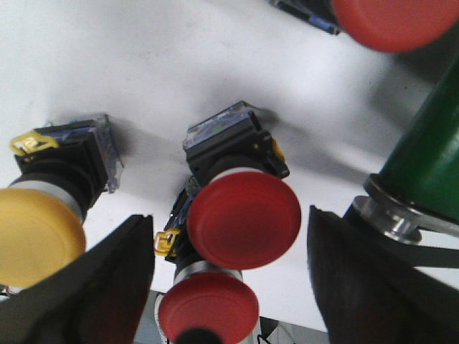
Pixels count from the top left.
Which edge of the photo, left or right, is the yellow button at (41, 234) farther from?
right

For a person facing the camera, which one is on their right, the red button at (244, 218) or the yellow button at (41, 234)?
the yellow button

